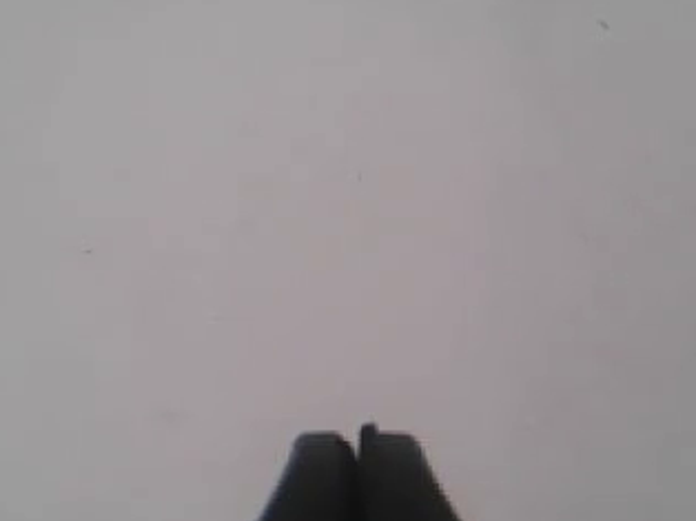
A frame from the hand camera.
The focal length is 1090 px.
Of point <446, 433> and point <43, 142>, which lies nearer to the camera? Answer: point <446, 433>
How far apart are point <601, 353> and point <446, 433> in real space, point to point? Answer: 5.0cm
Not the pixel distance, the real one: how far is point <346, 406> from point <205, 100>? Answer: 14.1cm
